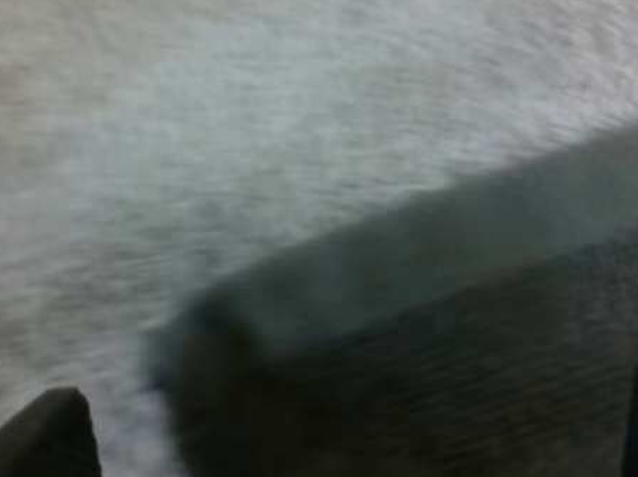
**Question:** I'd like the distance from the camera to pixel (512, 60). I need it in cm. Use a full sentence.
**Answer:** The distance from the camera to pixel (512, 60) is 13.3 cm.

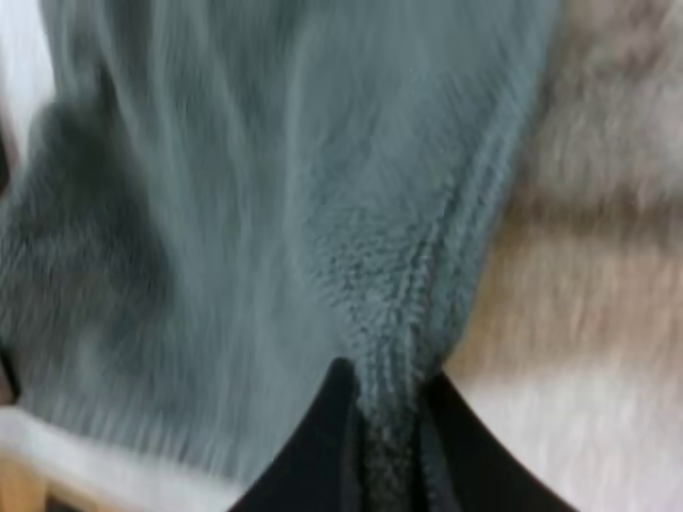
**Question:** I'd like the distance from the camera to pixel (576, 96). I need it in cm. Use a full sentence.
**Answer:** The distance from the camera to pixel (576, 96) is 15.6 cm.

